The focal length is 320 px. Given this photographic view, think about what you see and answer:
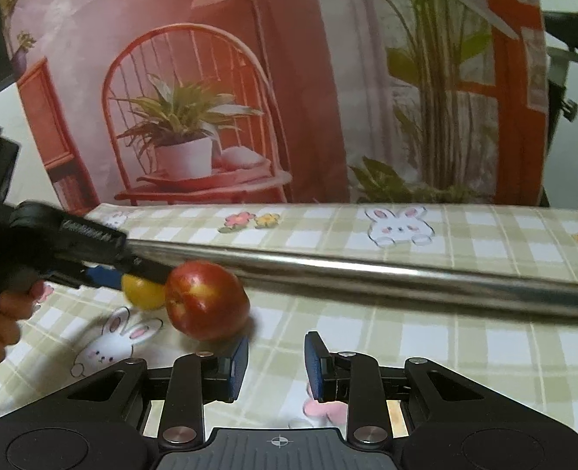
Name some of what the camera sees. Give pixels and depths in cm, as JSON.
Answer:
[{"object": "apple", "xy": [206, 301], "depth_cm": 22.7}, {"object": "citrus", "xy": [141, 292], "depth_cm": 27.1}]

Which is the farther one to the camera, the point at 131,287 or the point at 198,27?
the point at 198,27

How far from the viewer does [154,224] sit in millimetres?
481

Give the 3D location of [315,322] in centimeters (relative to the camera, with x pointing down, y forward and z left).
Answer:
(7.0, 25.6, -2.1)

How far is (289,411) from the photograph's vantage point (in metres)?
0.192

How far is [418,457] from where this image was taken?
4.6 cm

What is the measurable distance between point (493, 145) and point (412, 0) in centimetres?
29.2

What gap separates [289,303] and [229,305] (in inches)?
2.54

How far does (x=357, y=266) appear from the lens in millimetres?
265

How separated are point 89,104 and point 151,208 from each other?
380 millimetres

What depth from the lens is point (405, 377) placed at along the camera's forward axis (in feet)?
0.275

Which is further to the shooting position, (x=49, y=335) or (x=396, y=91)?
(x=396, y=91)

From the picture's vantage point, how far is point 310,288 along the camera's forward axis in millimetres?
291

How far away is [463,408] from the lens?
0.059 m

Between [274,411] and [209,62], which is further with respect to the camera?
[209,62]

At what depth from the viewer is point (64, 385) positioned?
0.233 meters

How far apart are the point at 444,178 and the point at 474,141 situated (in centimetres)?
9.7

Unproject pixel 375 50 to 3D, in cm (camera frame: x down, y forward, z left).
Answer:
(-31.4, 47.4, -14.6)
